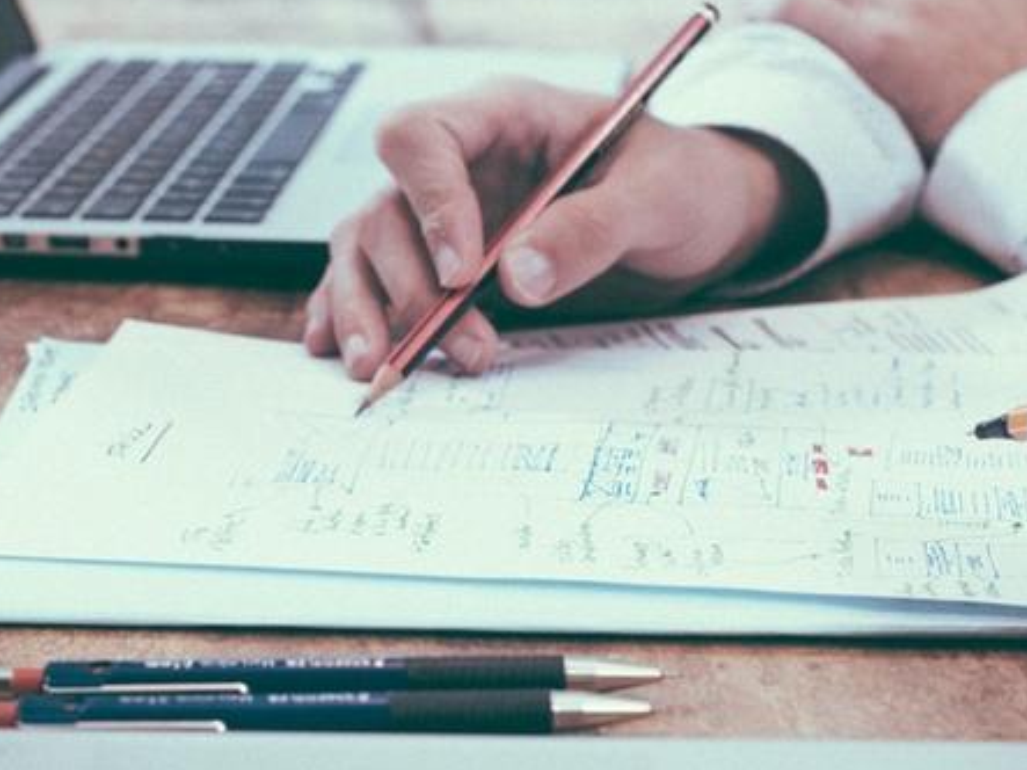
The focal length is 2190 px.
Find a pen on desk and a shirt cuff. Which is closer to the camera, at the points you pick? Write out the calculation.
Pen on desk: pixel (300, 710), depth ≈ 41.6 cm
Shirt cuff: pixel (803, 128), depth ≈ 63.0 cm
Comparison: 41.6 < 63.0
Closer to the camera: pen on desk
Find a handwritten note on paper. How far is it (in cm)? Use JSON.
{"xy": [576, 460], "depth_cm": 50.1}
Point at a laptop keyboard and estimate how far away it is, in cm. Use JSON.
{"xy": [156, 144], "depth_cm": 68.8}
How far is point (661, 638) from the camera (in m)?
0.45
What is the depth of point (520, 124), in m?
0.61
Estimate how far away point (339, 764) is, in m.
0.39
